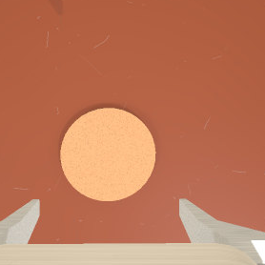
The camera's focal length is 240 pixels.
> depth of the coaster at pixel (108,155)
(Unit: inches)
I'd estimate 10.1 in.
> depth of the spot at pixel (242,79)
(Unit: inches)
I'd estimate 10.4 in.
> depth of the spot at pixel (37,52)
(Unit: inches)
I'd estimate 9.0 in.
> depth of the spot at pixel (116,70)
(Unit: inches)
I'd estimate 9.6 in.
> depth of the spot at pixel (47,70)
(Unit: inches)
I'd estimate 9.2 in.
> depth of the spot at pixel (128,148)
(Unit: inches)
I'd estimate 10.2 in.
